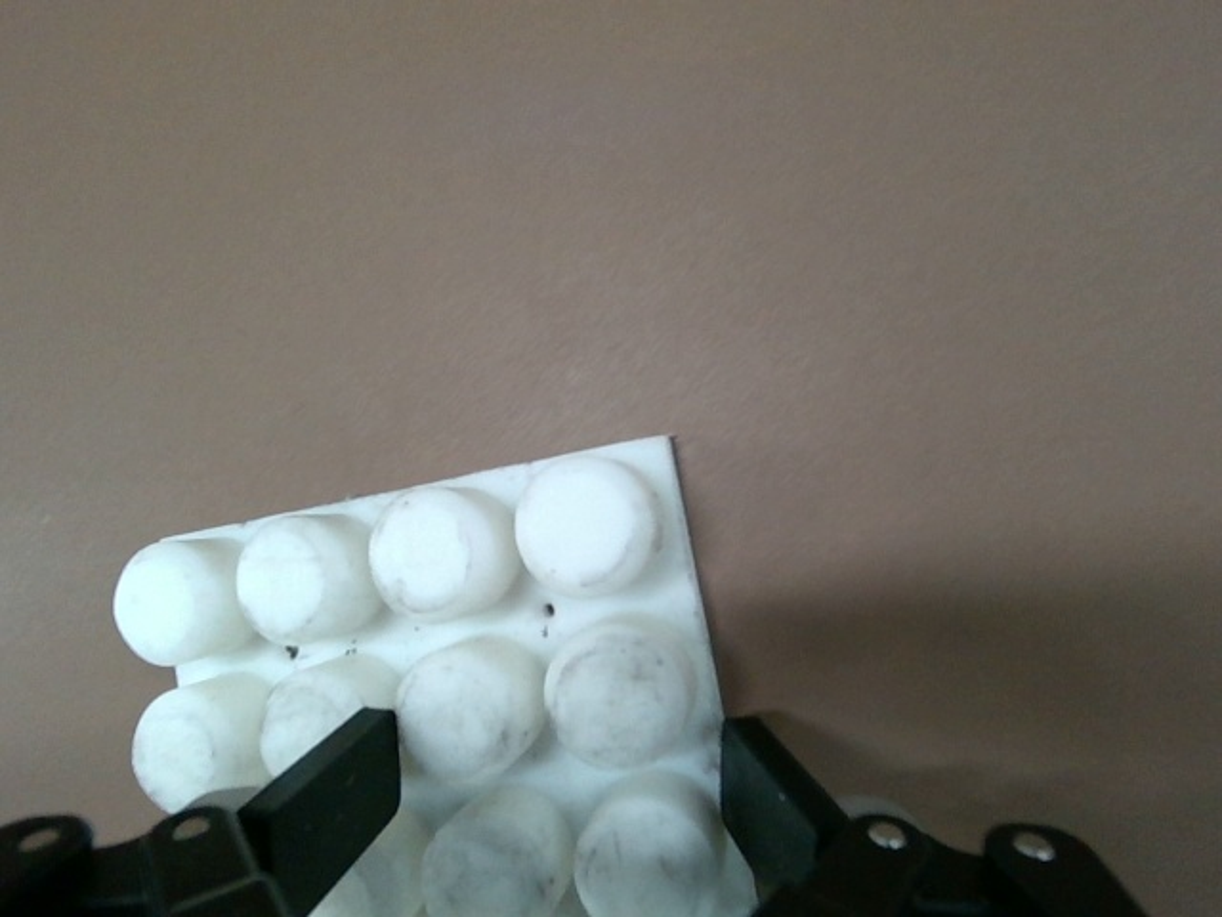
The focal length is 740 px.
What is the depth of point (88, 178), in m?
0.218
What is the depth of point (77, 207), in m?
0.218
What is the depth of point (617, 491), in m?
0.149
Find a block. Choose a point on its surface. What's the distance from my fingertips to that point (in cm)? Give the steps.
Where the fingertips would meet: pixel (567, 730), depth ≈ 16.4 cm
Block: pixel (510, 606), depth ≈ 16.6 cm
Ahead = object depth - fingertip depth = 16.6 - 16.4 = 0.2 cm
Right of the fingertips ≈ -1.3 cm
Down from the fingertips ≈ -2.7 cm
Total distance = √(ahead² + right² + down²) = √(0.2² + (-1.3)² + (-2.7)²) = 3.0 cm
